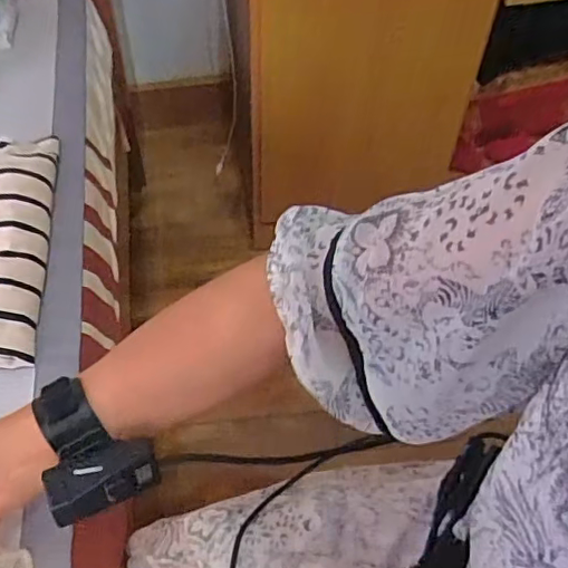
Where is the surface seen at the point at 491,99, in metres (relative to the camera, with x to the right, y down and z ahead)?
(0.402, -0.361, 1.379)

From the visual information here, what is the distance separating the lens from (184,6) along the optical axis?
1.698 meters

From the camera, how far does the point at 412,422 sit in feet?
1.258

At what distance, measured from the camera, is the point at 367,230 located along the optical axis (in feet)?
1.205

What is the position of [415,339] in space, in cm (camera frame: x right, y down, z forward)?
(7.0, 3.3, 35.9)

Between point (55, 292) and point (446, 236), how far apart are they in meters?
0.523

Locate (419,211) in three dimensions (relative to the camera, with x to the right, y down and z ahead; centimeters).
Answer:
(6.6, -3.5, 34.1)

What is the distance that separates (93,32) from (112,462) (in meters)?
0.970

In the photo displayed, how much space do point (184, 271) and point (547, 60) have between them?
832 mm

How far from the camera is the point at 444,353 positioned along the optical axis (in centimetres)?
33.4

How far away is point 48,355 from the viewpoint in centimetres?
66.2

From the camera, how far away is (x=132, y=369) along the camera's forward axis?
0.390 meters

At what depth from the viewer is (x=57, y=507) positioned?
34.3 centimetres

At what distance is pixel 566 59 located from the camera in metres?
1.363

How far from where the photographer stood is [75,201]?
2.672 feet

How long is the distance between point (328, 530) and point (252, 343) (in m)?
0.253

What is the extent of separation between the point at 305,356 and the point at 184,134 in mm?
1313

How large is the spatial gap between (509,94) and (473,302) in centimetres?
118.8
